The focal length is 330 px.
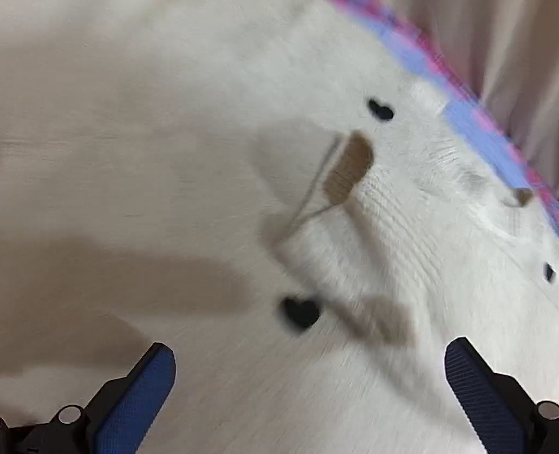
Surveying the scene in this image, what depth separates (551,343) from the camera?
21.2cm

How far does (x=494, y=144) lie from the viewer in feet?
0.95

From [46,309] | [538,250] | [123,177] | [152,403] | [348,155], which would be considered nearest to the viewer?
[152,403]

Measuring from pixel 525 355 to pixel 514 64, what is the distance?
0.883 feet

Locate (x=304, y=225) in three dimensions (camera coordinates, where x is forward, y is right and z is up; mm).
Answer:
(157, 12, 1)

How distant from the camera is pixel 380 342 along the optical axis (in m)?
0.15

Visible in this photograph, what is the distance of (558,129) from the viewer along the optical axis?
25.1 centimetres

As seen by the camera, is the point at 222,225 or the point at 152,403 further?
the point at 222,225

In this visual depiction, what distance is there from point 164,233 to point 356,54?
173 millimetres

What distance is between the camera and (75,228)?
0.12 meters

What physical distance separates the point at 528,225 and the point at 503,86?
153mm

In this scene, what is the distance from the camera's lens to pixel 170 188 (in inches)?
5.72

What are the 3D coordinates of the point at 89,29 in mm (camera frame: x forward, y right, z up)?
(154, -119, 122)

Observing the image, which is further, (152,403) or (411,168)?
(411,168)

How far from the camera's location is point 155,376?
95mm

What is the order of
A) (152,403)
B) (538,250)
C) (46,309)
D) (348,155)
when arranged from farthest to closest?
(538,250), (348,155), (46,309), (152,403)

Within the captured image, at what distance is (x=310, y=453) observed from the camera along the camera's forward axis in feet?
0.41

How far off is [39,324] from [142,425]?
6.5 cm

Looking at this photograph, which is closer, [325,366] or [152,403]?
[152,403]

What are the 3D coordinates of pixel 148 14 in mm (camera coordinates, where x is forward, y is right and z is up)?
(171, -87, 137)

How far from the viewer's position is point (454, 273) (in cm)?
18.4

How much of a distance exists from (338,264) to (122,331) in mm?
103

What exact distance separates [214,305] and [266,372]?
0.04 meters
